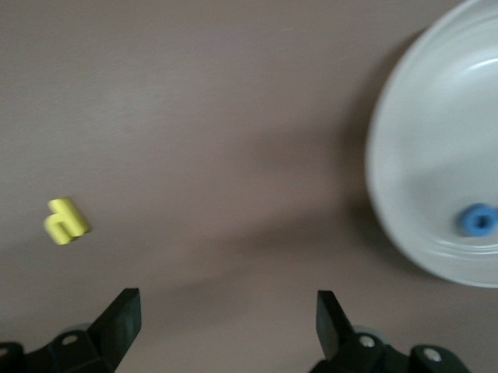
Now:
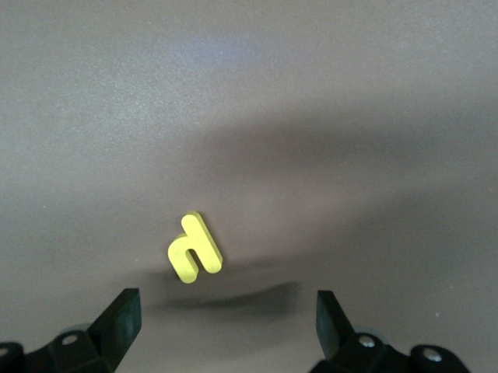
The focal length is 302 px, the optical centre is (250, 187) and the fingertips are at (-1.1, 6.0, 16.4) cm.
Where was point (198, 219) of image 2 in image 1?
[64, 201]
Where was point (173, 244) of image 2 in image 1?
[47, 218]
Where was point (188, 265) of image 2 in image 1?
[59, 232]
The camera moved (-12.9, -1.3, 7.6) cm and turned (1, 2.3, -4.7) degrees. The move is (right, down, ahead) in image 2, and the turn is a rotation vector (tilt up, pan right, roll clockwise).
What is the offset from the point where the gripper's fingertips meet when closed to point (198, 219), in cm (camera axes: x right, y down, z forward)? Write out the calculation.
In image 1: (64, 201)
Lens distortion: small
With the camera's turn undone = (64, 201) rotated by (-1, -2.3, 4.7) degrees = (46, 191)
Parallax in x = 46 - 198 = -152 px
Pixels from centre = 46 - 250 = -204 px
Depth = (focal length * move right - pixels from centre * move ahead) / parallax = (302 * (-12.9) - (-204) * 7.6) / (-152) = (-3895.8 - (-1550.4)) / (-152) = -2345.4 / (-152) = 15.4 cm
Right of the camera = (x - centre x) * depth / focal length = (198 - 250) * 15.4 / 302 = -2.7 cm
Down from the camera = (y - centre y) * depth / focal length = (219 - 187) * 15.4 / 302 = 1.6 cm
From the fingertips = (right, down, depth) - fingertips = (-2.7, 1.6, 15.4) - (-1.1, 6.0, 16.4) = (-1.6, -4.4, -1.0) cm
If I closed now, would that point be between the fingertips? no
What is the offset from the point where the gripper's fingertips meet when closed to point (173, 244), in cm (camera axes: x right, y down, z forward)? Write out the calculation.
In image 1: (47, 218)
Lens distortion: small
With the camera's turn undone = (47, 218) rotated by (-1, -2.3, 4.7) degrees = (26, 207)
Parallax in x = 26 - 173 = -147 px
Pixels from centre = 26 - 250 = -224 px
Depth = (focal length * move right - pixels from centre * move ahead) / parallax = (302 * (-12.9) - (-224) * 7.6) / (-147) = (-3895.8 - (-1702.4)) / (-147) = -2193.4 / (-147) = 14.9 cm
Right of the camera = (x - centre x) * depth / focal length = (173 - 250) * 14.9 / 302 = -3.8 cm
Down from the camera = (y - centre y) * depth / focal length = (244 - 187) * 14.9 / 302 = 2.8 cm
From the fingertips = (right, down, depth) - fingertips = (-3.8, 2.8, 14.9) - (-1.1, 6.0, 16.4) = (-2.7, -3.2, -1.5) cm
If I closed now, would that point be between the fingertips? no
